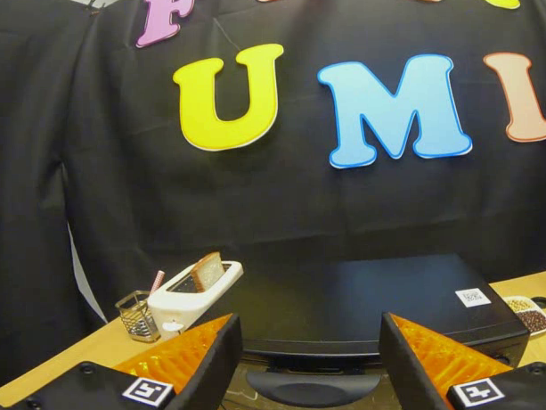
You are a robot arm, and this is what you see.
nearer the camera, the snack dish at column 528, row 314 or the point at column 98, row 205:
the snack dish at column 528, row 314
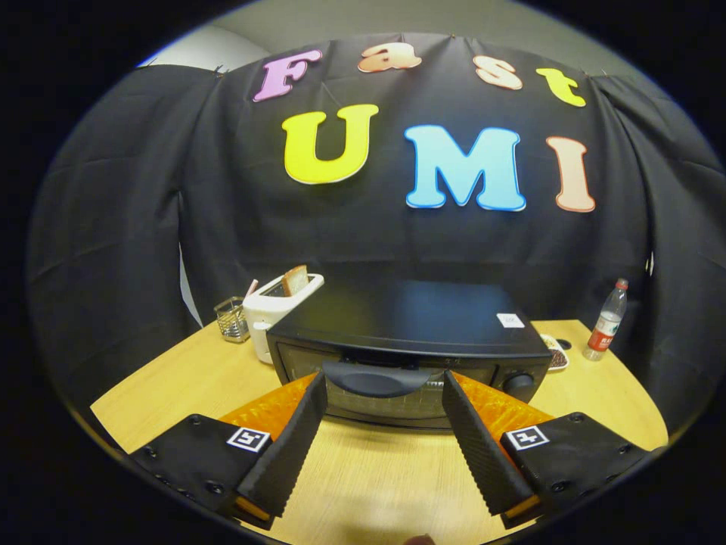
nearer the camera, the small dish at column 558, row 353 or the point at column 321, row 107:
the small dish at column 558, row 353
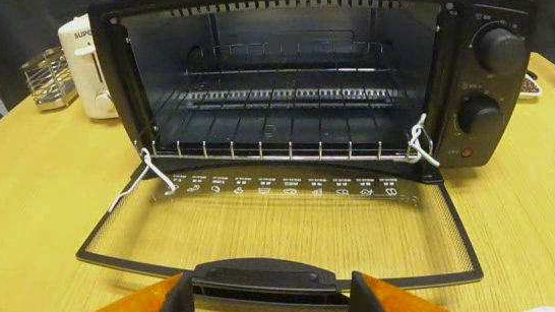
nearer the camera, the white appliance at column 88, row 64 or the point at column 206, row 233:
the point at column 206, row 233
